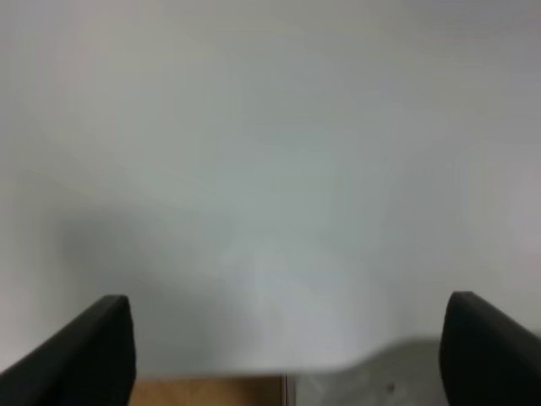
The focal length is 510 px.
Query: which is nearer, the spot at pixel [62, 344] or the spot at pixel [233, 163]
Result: spot at pixel [62, 344]
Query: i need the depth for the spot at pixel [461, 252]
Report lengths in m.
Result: 0.289
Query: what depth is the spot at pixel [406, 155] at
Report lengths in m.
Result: 0.261
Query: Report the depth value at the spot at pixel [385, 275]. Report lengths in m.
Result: 0.292
